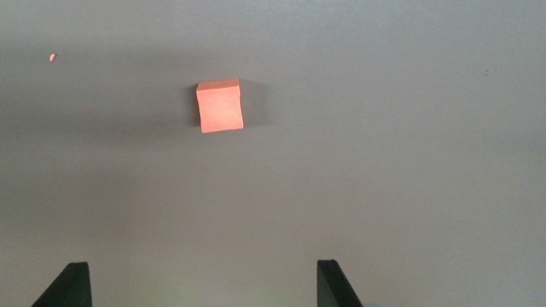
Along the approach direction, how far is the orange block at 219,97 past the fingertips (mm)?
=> around 382 millimeters
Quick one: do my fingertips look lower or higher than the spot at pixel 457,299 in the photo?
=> higher
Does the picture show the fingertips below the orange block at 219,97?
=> yes
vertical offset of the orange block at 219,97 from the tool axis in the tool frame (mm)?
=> up: 56 millimeters
